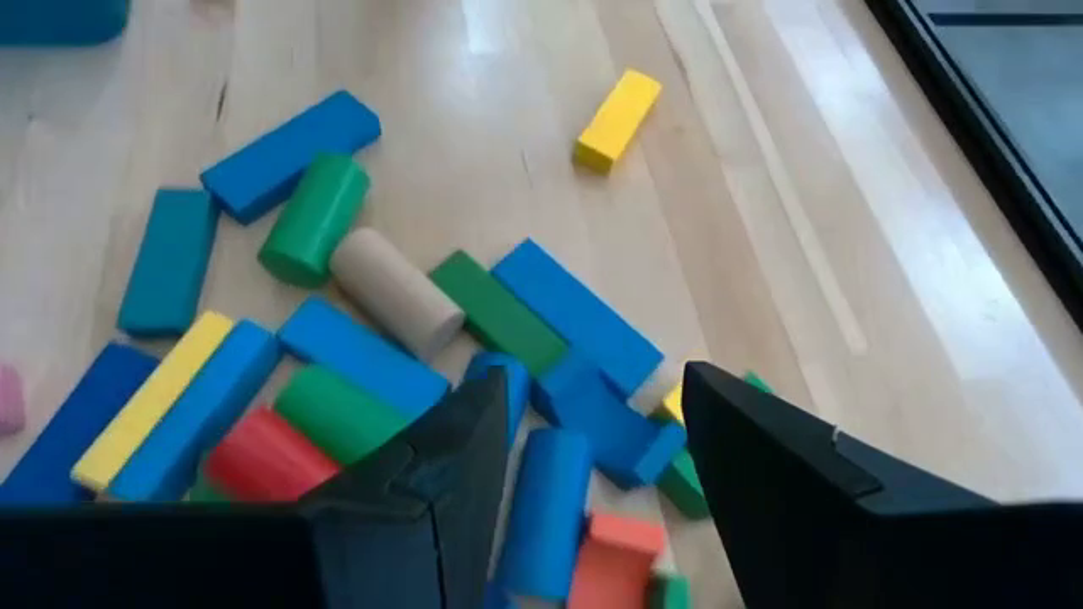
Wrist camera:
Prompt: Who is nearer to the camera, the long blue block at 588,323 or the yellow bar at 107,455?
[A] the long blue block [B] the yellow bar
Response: B

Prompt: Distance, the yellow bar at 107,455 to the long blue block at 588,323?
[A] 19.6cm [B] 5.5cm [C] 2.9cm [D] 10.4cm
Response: A

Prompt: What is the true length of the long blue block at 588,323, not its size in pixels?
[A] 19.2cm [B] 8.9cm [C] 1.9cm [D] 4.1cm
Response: B

